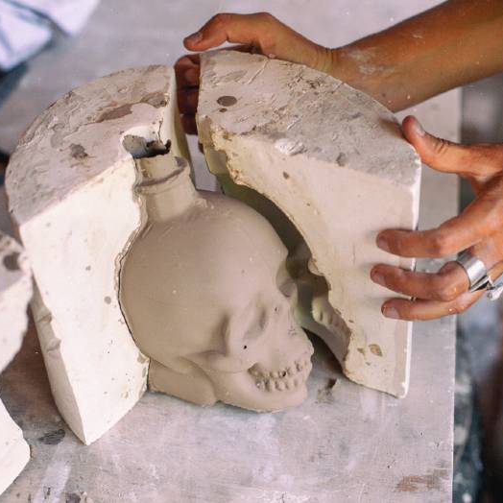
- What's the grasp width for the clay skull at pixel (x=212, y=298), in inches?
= 4.1
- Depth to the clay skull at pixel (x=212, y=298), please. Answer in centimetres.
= 74.7
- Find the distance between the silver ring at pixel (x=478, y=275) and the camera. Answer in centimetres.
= 76.7
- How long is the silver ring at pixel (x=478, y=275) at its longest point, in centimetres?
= 3.8
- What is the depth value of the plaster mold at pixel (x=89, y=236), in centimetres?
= 73.1
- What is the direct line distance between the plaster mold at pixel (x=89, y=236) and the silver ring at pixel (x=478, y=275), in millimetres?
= 245
